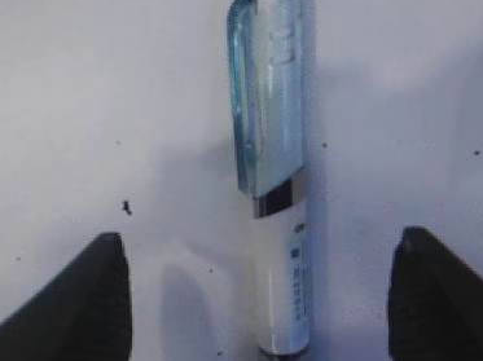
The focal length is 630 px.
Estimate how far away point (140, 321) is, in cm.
15.3
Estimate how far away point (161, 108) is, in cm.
14.4
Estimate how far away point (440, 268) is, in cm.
9.9
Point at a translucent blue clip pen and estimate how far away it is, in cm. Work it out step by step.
Pixel: (266, 16)
Endpoints: (234, 135), (302, 134)
Size in the image = √((302 - 234)² + (135 - 134)²) = 68 px
Actual size ≈ 1.5 cm
Distance = focal length · actual size / size in the image = 630 · 1.5 / 68 = 13.9 cm
